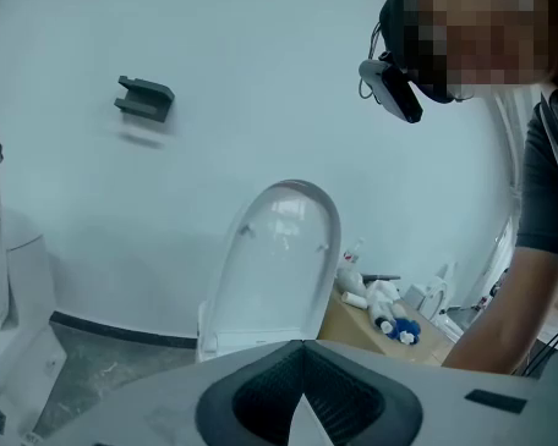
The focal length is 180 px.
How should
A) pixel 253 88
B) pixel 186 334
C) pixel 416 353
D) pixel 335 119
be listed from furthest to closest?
pixel 186 334 → pixel 335 119 → pixel 253 88 → pixel 416 353

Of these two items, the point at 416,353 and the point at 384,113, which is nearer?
the point at 416,353

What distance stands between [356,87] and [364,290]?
0.84 m

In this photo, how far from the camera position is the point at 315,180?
738mm

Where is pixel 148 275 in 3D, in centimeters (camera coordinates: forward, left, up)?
(65.5, 53.3, -19.7)

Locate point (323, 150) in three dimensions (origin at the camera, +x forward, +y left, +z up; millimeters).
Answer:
(716, -174, 293)

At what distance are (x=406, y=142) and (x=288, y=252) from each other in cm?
86.7

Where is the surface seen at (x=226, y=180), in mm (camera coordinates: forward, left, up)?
(652, 184, 153)

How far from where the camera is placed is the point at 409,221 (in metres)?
0.96

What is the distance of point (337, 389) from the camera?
0.06 meters

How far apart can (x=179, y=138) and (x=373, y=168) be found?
2.625 ft

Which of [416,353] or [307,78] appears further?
[307,78]

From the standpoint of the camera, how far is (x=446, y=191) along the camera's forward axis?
101.6cm

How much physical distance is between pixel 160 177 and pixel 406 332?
0.97 metres

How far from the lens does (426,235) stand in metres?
1.05

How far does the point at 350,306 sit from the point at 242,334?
1.224 feet

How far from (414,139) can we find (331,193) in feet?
1.98

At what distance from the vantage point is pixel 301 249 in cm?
54.1

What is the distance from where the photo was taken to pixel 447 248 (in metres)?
1.20

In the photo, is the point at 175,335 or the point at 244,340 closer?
the point at 244,340

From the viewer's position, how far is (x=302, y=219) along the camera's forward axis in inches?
20.85

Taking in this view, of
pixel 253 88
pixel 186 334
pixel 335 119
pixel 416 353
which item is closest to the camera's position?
pixel 416 353

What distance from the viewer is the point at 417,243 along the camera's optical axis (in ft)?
3.41
